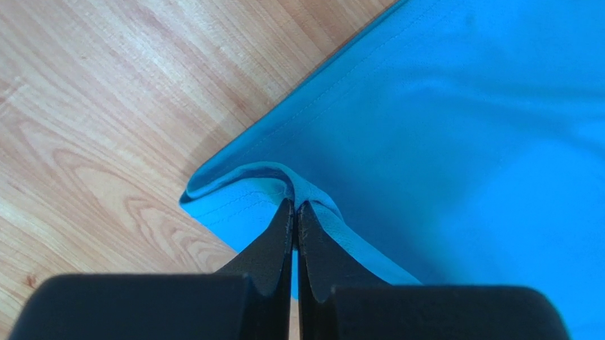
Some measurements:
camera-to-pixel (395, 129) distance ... 20.7cm
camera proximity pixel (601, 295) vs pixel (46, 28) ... pixel (46, 28)
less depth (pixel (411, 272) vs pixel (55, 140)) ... pixel (55, 140)
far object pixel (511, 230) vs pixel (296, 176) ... pixel (511, 230)
